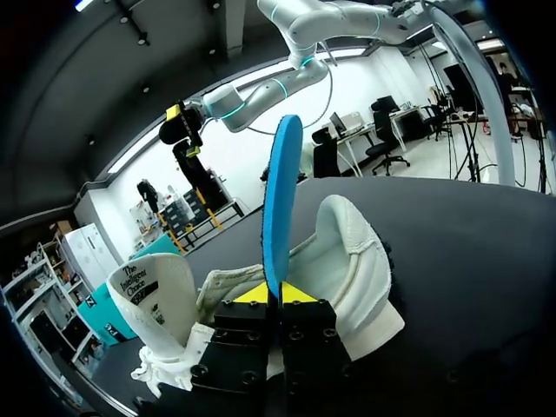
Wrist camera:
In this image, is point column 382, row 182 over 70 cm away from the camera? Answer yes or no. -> No.
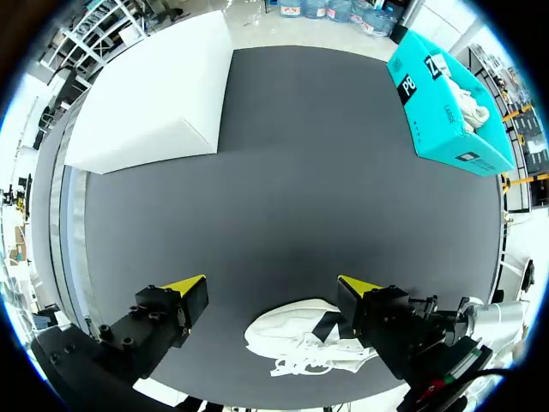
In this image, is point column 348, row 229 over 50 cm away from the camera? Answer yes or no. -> No.
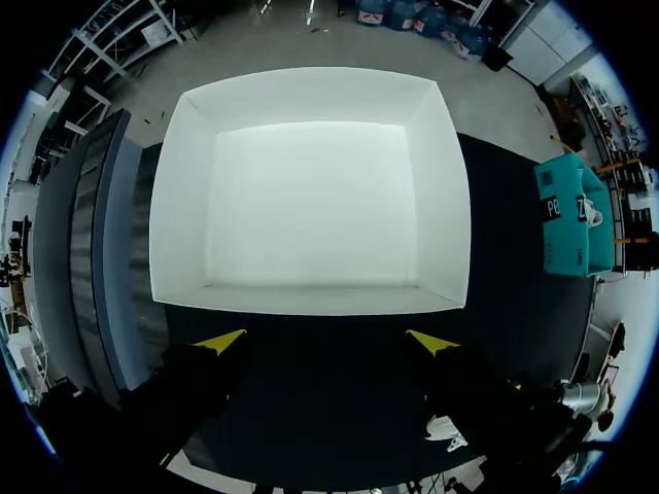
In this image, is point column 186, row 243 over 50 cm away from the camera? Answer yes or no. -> No.
